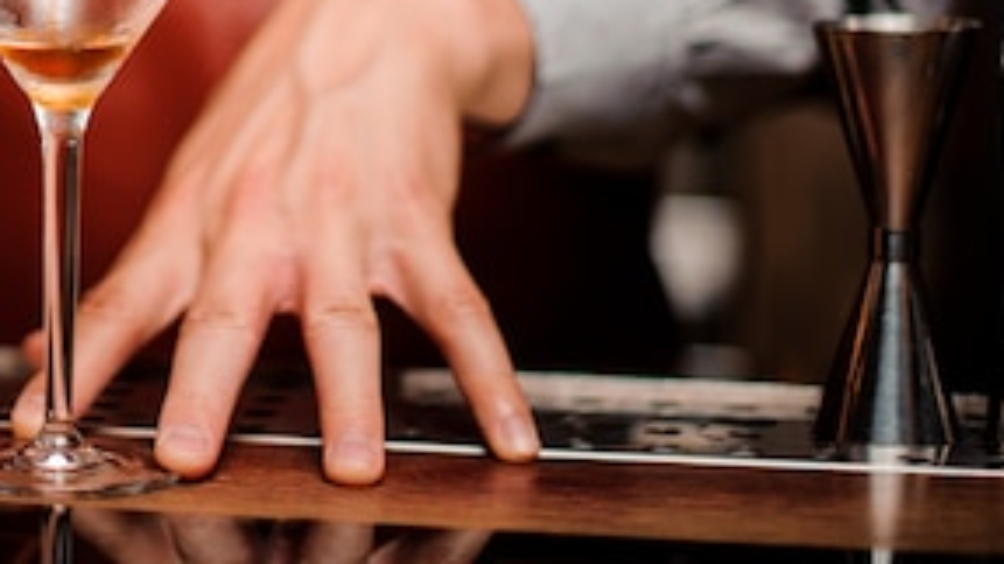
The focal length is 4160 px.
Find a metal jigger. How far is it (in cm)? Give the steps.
Pixel: (893, 201)
Opposite edges: (883, 460), (897, 15)
Apparent span = sqrt((897 - 883)**2 + (460 - 15)**2) = 445 px
Real span ~ 11.5 cm
Depth = focal length * real span / apparent span = 4160 * 11.5 / 445 = 107.5 cm
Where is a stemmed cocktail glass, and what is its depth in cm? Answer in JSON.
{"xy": [61, 36], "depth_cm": 105.0}
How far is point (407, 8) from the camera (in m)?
1.190
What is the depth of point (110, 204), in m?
1.426
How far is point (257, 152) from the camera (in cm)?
113.5
